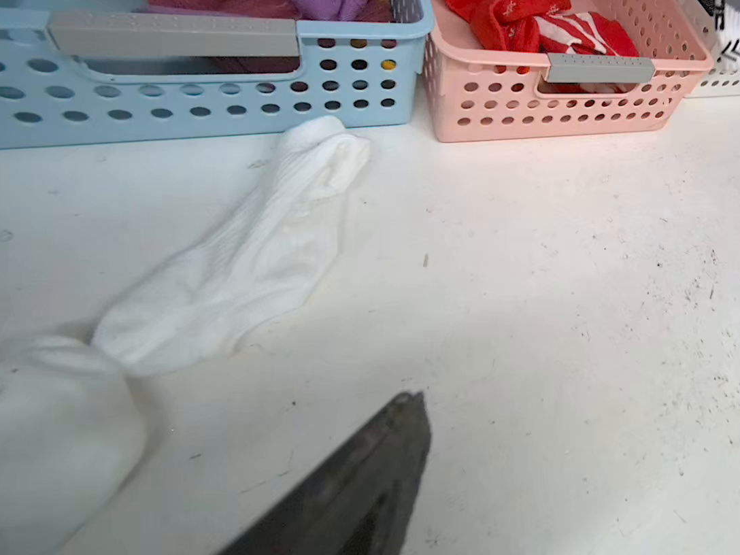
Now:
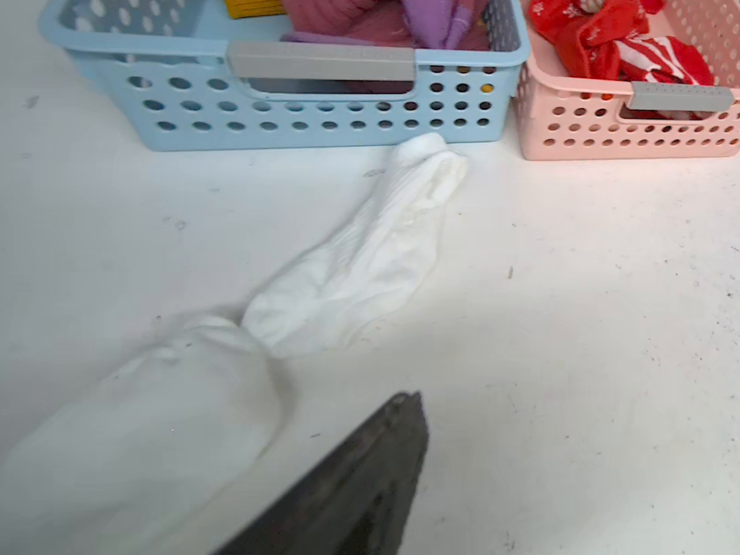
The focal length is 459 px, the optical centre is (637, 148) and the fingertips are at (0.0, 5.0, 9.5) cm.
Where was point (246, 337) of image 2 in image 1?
[97, 356]
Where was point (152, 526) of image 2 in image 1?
out of view
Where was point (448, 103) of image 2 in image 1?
[344, 83]
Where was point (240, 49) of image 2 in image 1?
[67, 20]
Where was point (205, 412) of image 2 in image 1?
[45, 445]
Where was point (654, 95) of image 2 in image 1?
[573, 67]
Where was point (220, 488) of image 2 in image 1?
[72, 529]
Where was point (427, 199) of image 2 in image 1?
[324, 187]
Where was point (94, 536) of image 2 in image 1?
out of view
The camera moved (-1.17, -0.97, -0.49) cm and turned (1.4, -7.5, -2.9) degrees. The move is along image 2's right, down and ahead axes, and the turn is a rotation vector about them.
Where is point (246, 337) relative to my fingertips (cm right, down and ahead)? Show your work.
Match in image 1: (97, 356)
Lens distortion: small
With the camera's turn undone = (97, 356) rotated by (-1.4, 7.5, 2.9) degrees = (209, 319)
Disparity in x = 209 - 246 = -37 px
Pixels from centre = 209 - 637 = -428 px
Depth = (focal length * move right - pixels from centre * move ahead) / disparity = (459 * (-1.17) - (-428) * (-0.49)) / (-37) = (-537.03 - 209.72) / (-37) = -746.75 / (-37) = 20.2 cm
Right of the camera ~ -17.3 cm
Down from the camera ~ 7.8 cm
Offset = (right, down, depth) - fingertips = (-17.3, 7.8, 20.2) - (0.0, 5.0, 9.5) = (-17.3, 2.8, 10.7) cm
Would the fingertips close on that exact spot? no
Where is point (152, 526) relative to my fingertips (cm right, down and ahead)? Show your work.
Match in image 1: out of view, so can't triangulate
Depth by eye ~ 16.2 cm
Right of the camera ~ -17.2 cm
Down from the camera ~ 12.6 cm
Offset = (right, down, depth) - fingertips = (-17.2, 12.6, 16.2) - (0.0, 5.0, 9.5) = (-17.2, 7.6, 6.7) cm
Would the fingertips close on that exact spot? no
